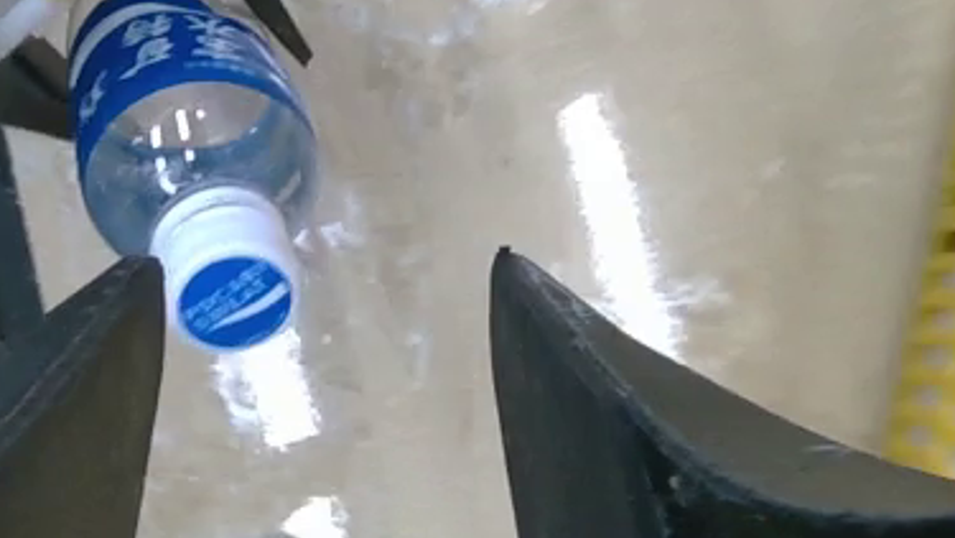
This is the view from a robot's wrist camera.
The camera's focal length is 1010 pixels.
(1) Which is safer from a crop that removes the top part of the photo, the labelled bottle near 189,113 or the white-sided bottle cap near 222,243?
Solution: the white-sided bottle cap
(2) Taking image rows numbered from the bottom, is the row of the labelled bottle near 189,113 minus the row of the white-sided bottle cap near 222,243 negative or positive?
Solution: positive
